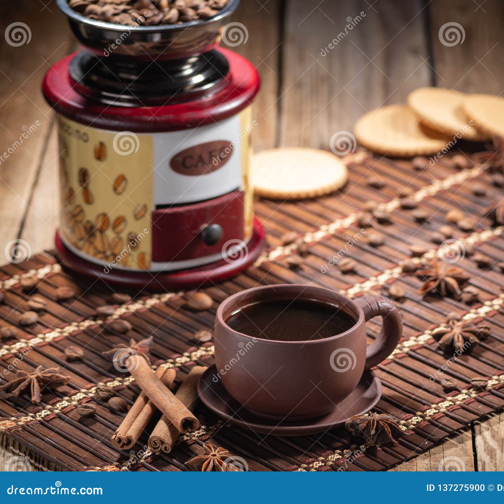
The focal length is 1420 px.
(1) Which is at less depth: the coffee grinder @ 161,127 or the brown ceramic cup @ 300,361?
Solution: The brown ceramic cup
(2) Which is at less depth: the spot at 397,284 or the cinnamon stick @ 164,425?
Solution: The cinnamon stick @ 164,425
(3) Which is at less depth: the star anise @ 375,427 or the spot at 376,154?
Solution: The star anise @ 375,427
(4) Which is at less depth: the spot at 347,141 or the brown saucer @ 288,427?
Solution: The brown saucer @ 288,427
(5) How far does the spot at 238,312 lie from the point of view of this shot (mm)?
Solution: 671mm
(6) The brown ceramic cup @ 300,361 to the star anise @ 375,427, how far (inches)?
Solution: 2.1in
